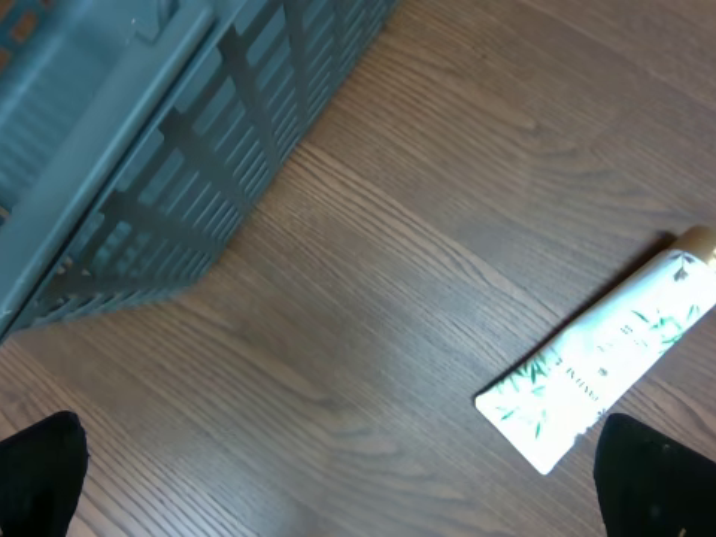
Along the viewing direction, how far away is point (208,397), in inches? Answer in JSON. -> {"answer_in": 15.4}
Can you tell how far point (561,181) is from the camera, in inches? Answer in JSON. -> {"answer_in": 16.0}
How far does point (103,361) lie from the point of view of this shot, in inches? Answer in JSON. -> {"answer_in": 15.5}
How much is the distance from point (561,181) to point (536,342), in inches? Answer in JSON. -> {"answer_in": 5.3}
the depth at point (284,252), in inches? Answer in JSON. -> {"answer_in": 15.8}
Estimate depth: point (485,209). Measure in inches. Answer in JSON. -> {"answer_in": 15.9}
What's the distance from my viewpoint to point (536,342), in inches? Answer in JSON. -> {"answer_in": 15.5}
